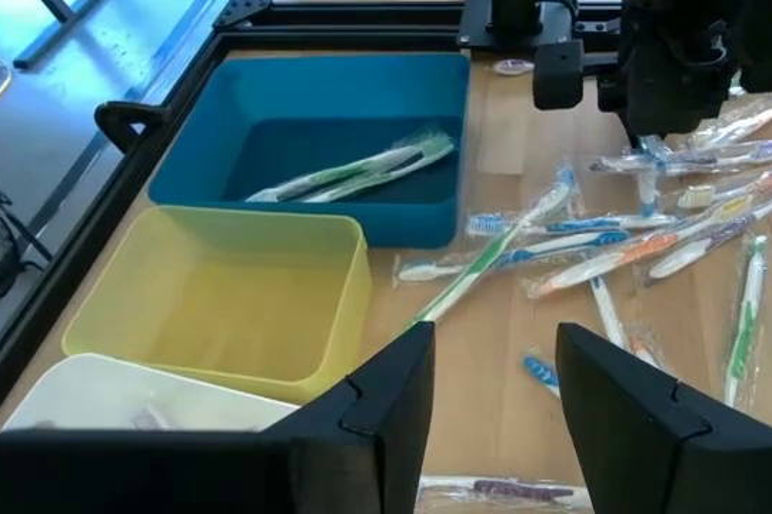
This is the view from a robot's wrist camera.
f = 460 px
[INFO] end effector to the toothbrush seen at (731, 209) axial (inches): 10.9
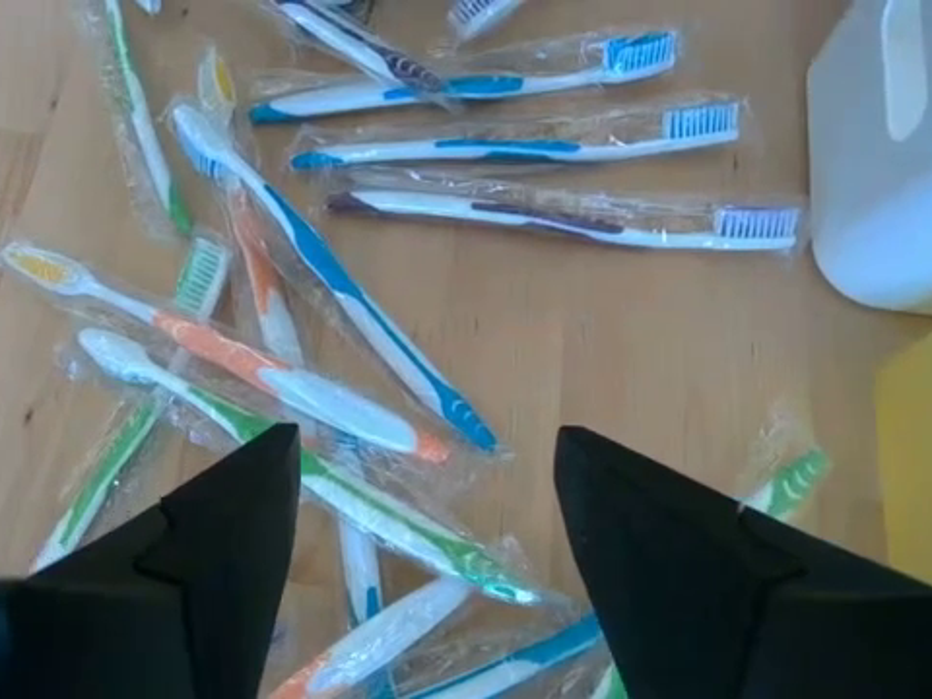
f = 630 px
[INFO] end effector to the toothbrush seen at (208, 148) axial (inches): 6.8
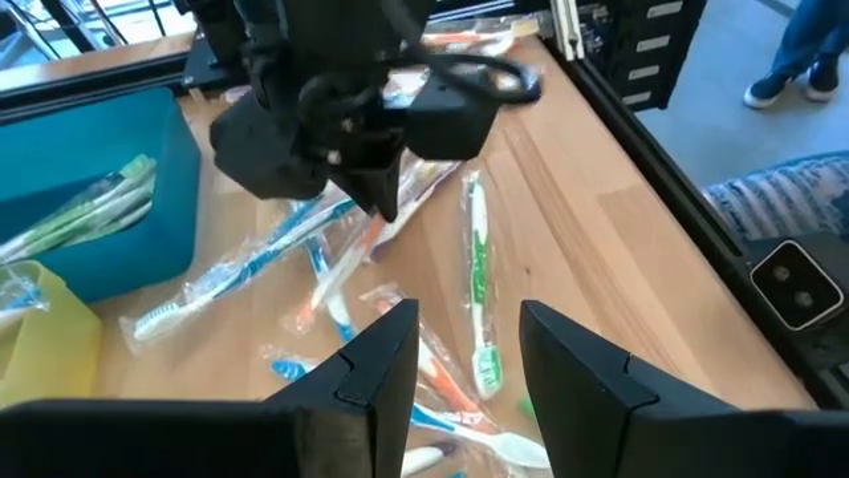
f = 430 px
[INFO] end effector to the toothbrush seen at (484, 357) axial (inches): 5.4
